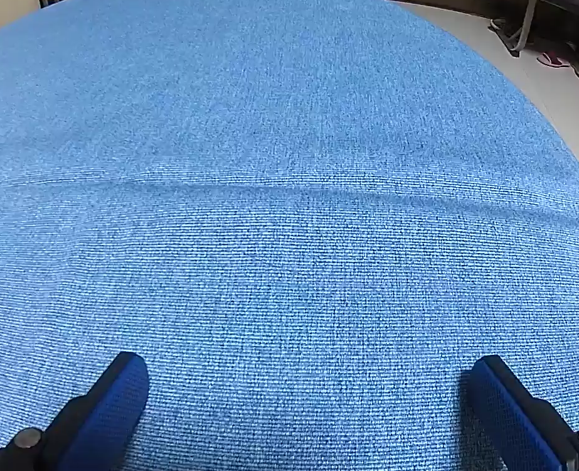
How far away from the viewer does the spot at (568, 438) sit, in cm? 5.8
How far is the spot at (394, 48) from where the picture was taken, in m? 0.247
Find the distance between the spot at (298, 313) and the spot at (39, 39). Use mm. 433
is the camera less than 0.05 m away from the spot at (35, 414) no
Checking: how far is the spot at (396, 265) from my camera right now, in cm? 13.6
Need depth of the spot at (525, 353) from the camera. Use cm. 11.1
